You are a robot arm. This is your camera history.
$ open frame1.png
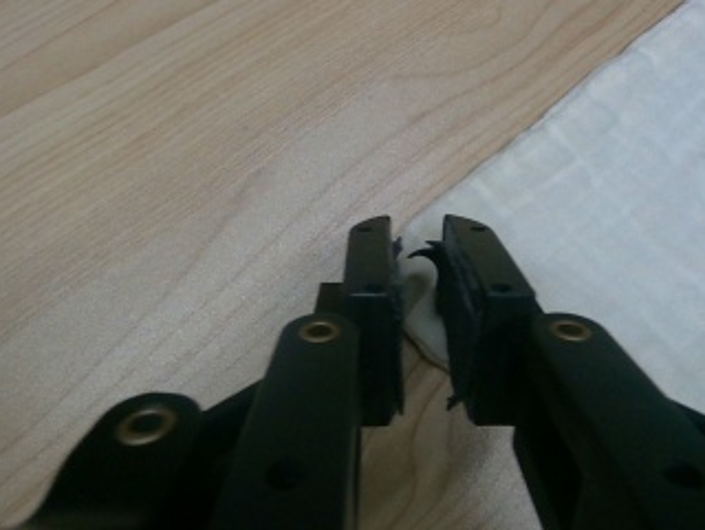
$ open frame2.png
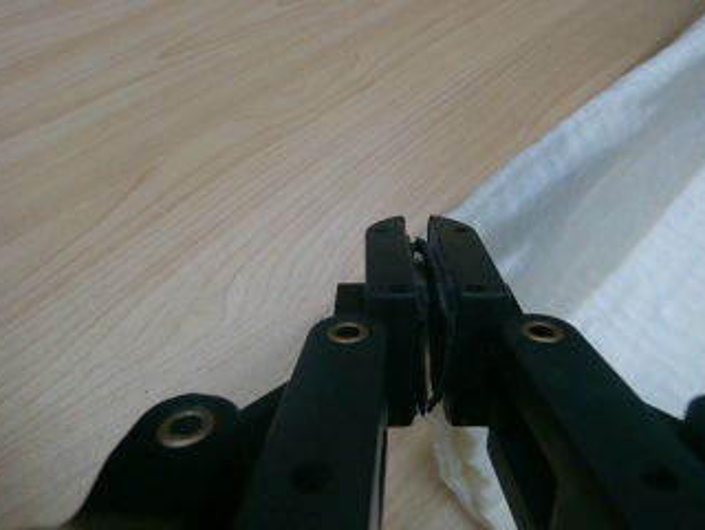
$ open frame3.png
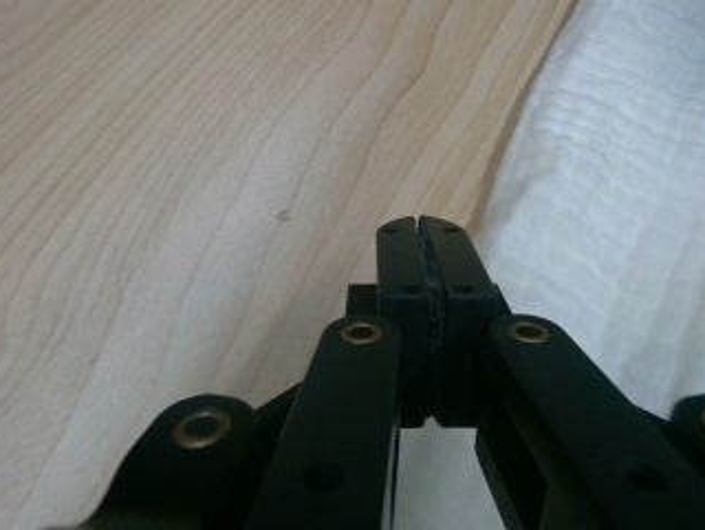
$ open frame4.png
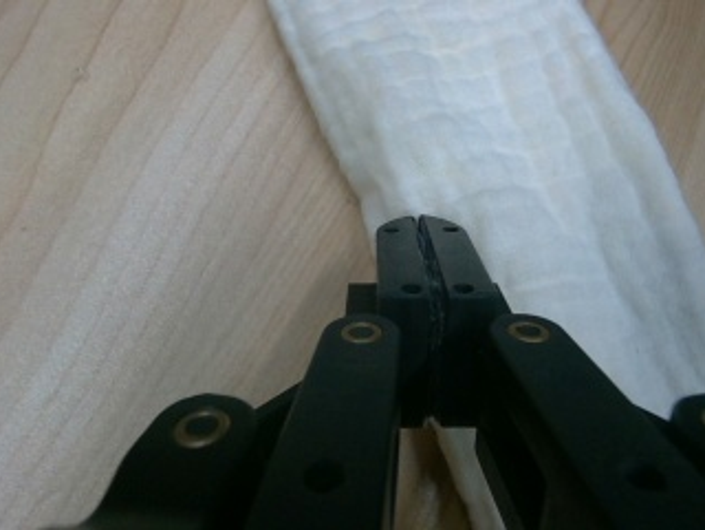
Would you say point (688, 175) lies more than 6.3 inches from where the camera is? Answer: No
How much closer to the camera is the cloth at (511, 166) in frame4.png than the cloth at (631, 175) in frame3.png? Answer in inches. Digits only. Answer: 1.7
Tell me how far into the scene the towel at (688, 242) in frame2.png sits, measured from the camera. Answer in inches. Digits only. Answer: 7.9
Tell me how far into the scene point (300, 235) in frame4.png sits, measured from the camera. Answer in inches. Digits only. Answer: 4.5
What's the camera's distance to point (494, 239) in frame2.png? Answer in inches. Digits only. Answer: 6.4
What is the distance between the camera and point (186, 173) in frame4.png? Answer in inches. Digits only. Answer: 4.6
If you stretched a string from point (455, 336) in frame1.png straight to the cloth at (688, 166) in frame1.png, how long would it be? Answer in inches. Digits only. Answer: 3.4
